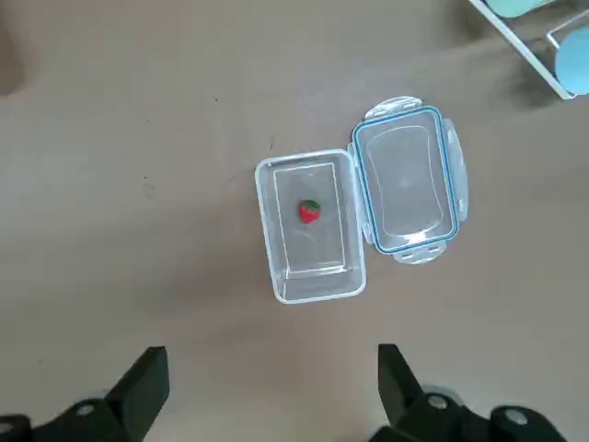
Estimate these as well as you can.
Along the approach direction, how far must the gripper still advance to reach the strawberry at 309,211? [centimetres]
37.5 centimetres from the fingertips.
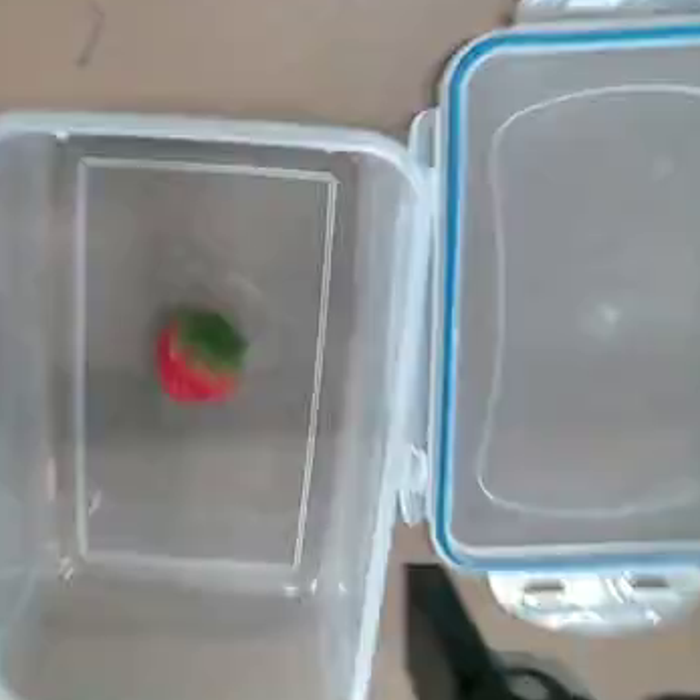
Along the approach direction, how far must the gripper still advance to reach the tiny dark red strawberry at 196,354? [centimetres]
12.7 centimetres from the fingertips.
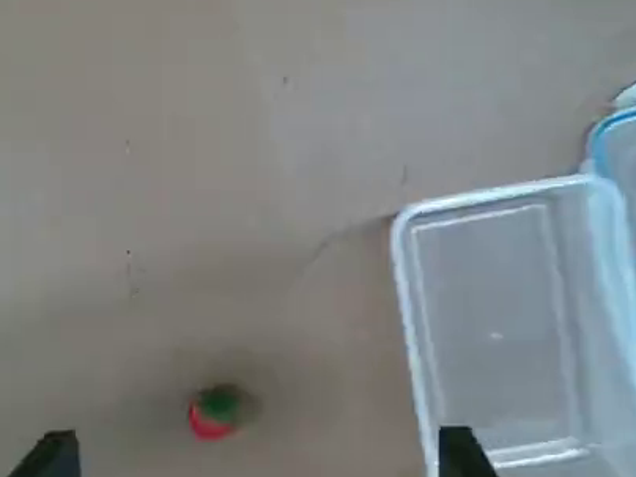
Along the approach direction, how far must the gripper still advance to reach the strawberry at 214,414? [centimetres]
23.4 centimetres from the fingertips.
